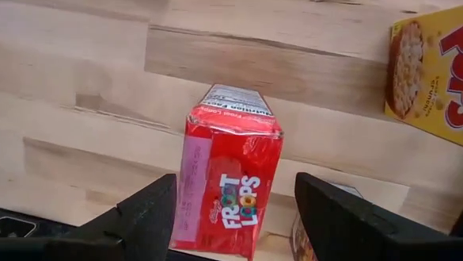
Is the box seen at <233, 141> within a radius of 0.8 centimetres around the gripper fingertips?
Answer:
No.
